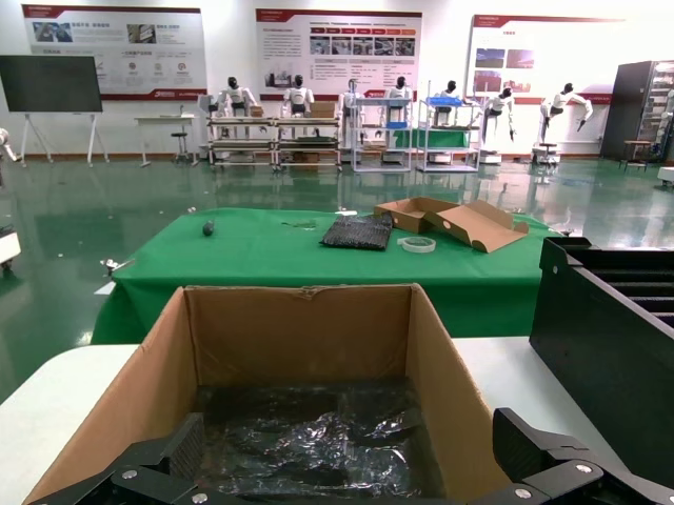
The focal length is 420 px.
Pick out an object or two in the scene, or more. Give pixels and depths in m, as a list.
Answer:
- box (300, 331): 0.427 m
- opened small carton (453, 221): 1.138 m

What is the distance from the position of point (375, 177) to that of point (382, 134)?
3.438 feet

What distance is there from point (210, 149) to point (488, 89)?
5335mm

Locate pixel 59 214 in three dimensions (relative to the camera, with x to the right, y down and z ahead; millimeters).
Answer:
(-3126, -418, 4656)

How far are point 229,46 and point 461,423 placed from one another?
8205mm

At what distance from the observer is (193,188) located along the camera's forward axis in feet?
18.86

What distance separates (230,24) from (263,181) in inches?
124.77

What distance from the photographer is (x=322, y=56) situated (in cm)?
754.2

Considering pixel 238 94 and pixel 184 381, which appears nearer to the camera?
pixel 184 381

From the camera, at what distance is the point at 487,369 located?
55.9 centimetres

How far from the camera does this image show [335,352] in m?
0.44

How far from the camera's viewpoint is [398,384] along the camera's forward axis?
44.0 cm

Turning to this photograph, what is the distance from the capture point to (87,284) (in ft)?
9.95

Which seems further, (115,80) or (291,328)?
(115,80)

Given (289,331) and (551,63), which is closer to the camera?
(289,331)

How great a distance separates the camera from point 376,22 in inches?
293.88

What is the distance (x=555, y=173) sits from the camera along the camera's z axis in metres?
7.00

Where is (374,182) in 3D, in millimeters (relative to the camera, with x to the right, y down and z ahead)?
(614, -1044, 6335)
